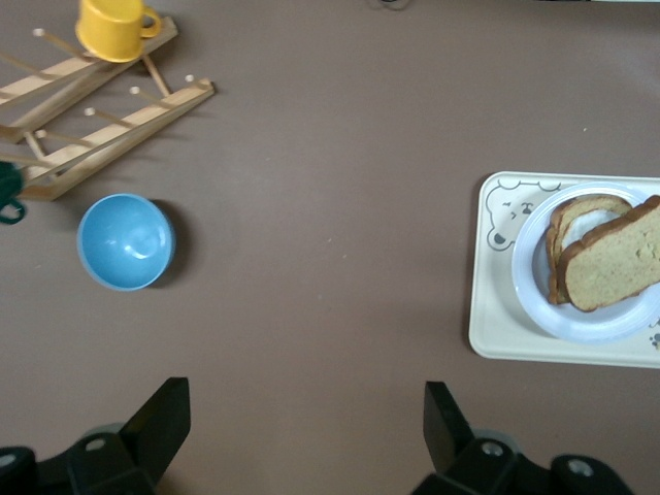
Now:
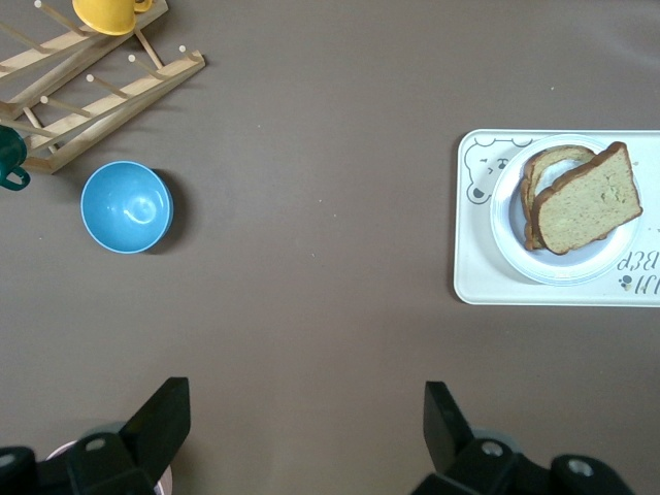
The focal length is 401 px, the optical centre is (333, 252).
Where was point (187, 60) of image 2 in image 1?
[194, 88]
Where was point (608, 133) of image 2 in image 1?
[644, 180]
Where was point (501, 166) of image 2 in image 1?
[526, 211]
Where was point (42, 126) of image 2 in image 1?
[44, 152]
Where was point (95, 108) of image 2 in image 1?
[97, 138]
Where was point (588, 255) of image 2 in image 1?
[616, 310]
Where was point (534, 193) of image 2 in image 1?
[561, 244]
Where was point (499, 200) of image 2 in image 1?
[522, 248]
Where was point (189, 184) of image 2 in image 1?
[192, 217]
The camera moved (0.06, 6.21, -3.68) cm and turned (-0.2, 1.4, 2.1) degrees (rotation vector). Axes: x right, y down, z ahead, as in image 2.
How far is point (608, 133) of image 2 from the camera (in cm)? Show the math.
Match in image 1: (644, 180)
Lens distortion: small
Corrected for the turn = (644, 180) rotated by (0.2, -1.4, -2.1) degrees = (626, 169)
Disparity in y = 169 - 133 = 36 px
Pixels from centre = 169 - 252 = -83 px
Depth = (focal length × move down - pixels from centre × move ahead) / disparity = (401 × 6.21 - (-83) × (-3.68)) / 36 = (2490.21 - 305.44) / 36 = 2184.77 / 36 = 60.7 cm
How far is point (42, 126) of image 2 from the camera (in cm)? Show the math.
Match in image 1: (44, 152)
Lens distortion: small
Corrected for the turn = (44, 152) rotated by (0.2, -1.4, -2.1) degrees = (25, 160)
Disparity in y = 160 - 126 = 34 px
Pixels from centre = 160 - 252 = -92 px
Depth = (focal length × move down - pixels from centre × move ahead) / disparity = (401 × 6.21 - (-92) × (-3.68)) / 34 = (2490.21 - 338.56) / 34 = 2151.65 / 34 = 63.3 cm
